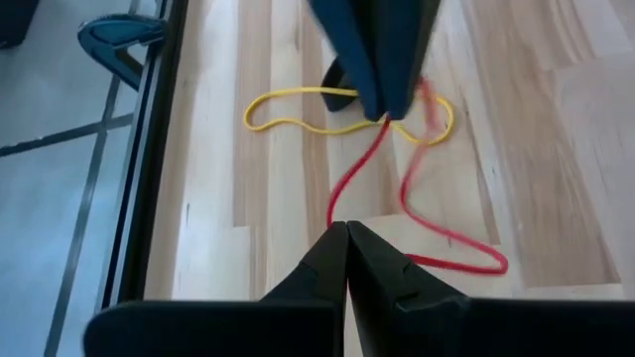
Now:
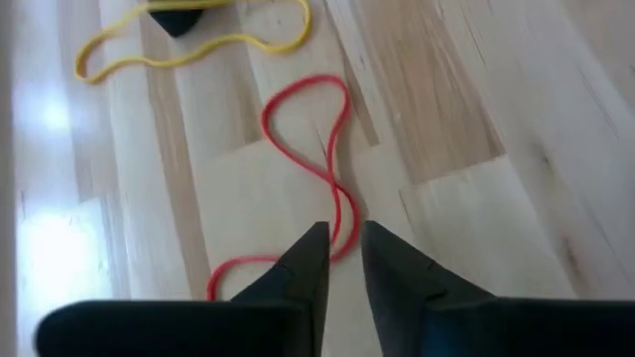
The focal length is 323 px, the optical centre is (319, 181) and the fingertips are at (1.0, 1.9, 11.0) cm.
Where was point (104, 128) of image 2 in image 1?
[261, 169]
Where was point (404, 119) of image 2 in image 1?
[525, 229]
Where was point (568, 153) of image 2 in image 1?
out of view
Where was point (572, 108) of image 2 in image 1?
out of view
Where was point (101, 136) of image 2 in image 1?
[258, 174]
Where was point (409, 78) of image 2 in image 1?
[535, 195]
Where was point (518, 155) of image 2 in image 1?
[629, 285]
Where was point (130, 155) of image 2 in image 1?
[280, 197]
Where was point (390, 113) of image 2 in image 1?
[514, 222]
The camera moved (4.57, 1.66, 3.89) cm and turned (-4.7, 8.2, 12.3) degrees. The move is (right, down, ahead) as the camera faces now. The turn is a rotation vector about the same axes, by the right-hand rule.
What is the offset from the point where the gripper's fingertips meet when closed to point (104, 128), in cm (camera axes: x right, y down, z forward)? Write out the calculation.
Match in image 1: (261, 169)
Lens distortion: small
Without the rotation = (261, 169) rotated by (4.7, -8.2, -12.3) degrees = (207, 160)
Shift in x = 207 − 104 = 103 px
Pixels from centre = 207 − 319 = -112 px
Depth = (focal length × move right − pixels from centre × move ahead) / shift = (323 × 4.57 − (-112) × 3.89) / 103 = (1476.11 − (-435.68)) / 103 = 1911.79 / 103 = 18.6 cm
Right of the camera = (x − centre x) × depth / focal length = (104 − 319) × 18.6 / 323 = -12.4 cm
Down from the camera = (y − centre y) × depth / focal length = (128 − 181) × 18.6 / 323 = -3.1 cm
Offset = (right, down, depth) − fingertips = (-12.4, -3.1, 18.6) − (1.0, 1.9, 11.0) = (-13.4, -5.0, 7.6) cm
Would the fingertips close on that exact spot? no
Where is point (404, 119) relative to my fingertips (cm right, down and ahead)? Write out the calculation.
Match in image 1: (525, 229)
Lens distortion: small
Without the rotation = (525, 229) rotated by (4.7, -8.2, -12.3) degrees = (467, 163)
Shift in x = 467 − 404 = 63 px
Pixels from centre = 467 − 319 = 148 px
Depth = (focal length × move right − pixels from centre × move ahead) / shift = (323 × 4.57 − 148 × 3.89) / 63 = (1476.11 − 575.72) / 63 = 900.39 / 63 = 14.3 cm
Right of the camera = (x − centre x) × depth / focal length = (404 − 319) × 14.3 / 323 = 3.8 cm
Down from the camera = (y − centre y) × depth / focal length = (119 − 181) × 14.3 / 323 = -2.7 cm
Offset = (right, down, depth) − fingertips = (3.8, -2.7, 14.3) − (1.0, 1.9, 11.0) = (2.8, -4.6, 3.3) cm
Would the fingertips close on that exact spot? no
